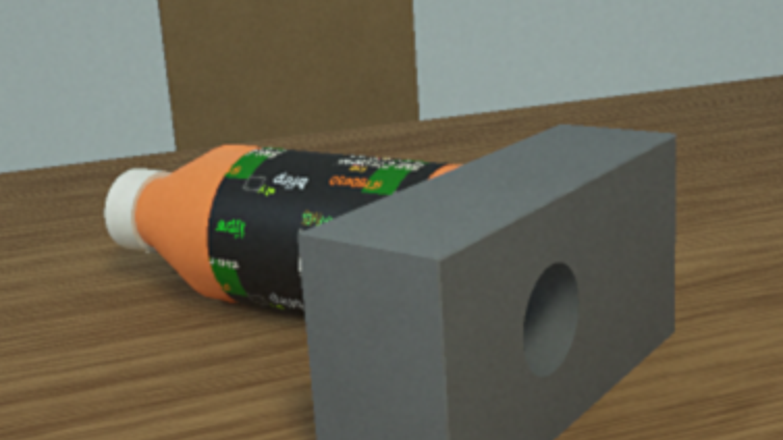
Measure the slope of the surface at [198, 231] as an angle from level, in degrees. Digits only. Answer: 78
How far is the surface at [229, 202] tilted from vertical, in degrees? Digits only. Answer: 35
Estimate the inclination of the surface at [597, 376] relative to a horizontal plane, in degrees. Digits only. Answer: 90
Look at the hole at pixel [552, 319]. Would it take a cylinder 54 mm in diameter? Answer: nope
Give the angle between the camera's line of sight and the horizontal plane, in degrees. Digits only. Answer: 17
